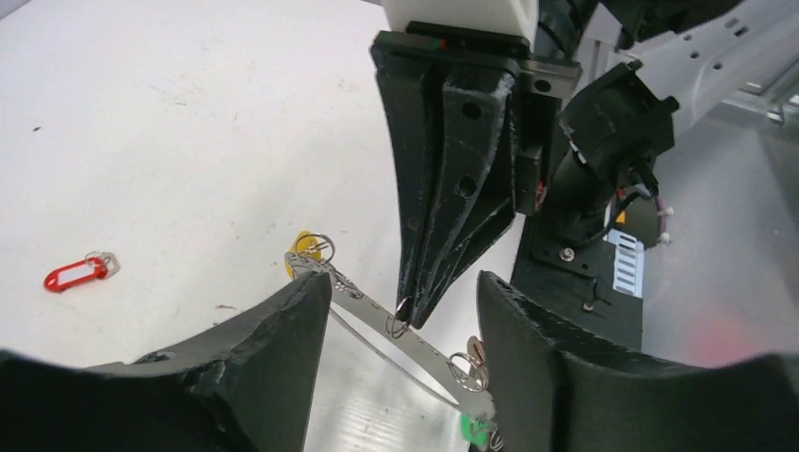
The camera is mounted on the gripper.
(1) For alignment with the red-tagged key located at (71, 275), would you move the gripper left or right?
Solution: left
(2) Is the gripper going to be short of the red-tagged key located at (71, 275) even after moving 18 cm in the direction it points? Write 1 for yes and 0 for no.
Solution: 0
